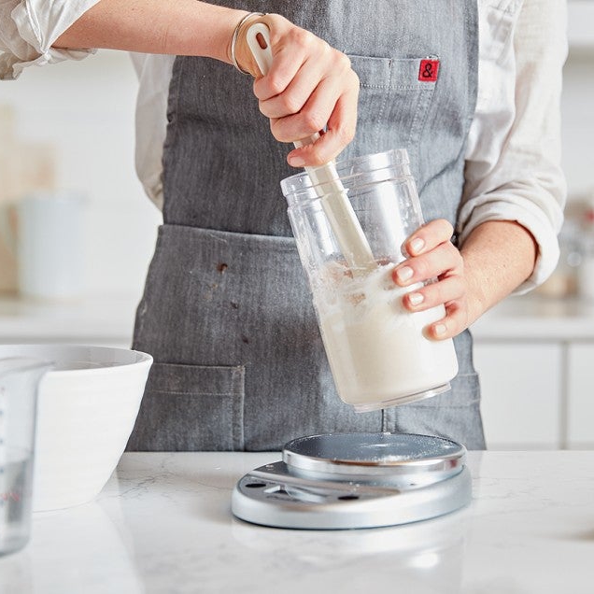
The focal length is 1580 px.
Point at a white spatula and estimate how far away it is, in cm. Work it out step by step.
Position in the image: (321, 176)
Opposite edges: (252, 24), (366, 269)
Size in pixels = sqrt((366 - 252)^2 + (269 - 24)^2) = 270 px
Real size: about 23.8 cm
Distance from the camera = focal length * real size / size in pixels = 1580 * 23.8 / 270 = 139.3 cm
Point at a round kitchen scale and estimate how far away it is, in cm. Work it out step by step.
Position in the image: (355, 483)
Opposite edges: (232, 494), (469, 472)
Size in pixels = sqrt((469 - 232)^2 + (494 - 472)^2) = 238 px
Real size: about 19.5 cm
Distance from the camera = focal length * real size / size in pixels = 1580 * 19.5 / 238 = 129.5 cm
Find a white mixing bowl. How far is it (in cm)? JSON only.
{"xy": [64, 410], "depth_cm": 126.9}
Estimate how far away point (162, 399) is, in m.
1.747
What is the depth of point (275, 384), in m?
1.700
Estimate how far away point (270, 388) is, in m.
1.700
